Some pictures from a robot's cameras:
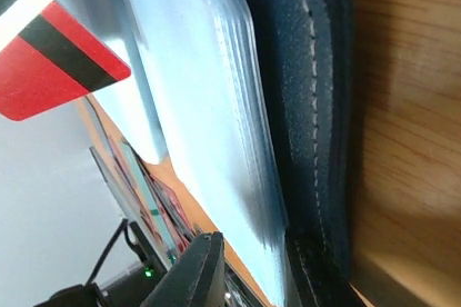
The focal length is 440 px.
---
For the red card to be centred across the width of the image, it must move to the right.
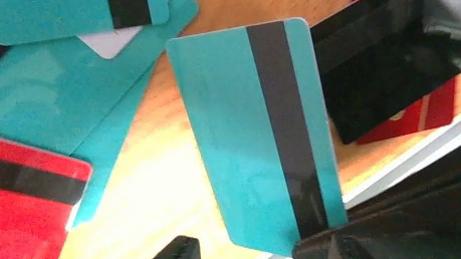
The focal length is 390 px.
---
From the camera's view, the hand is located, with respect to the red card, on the right.
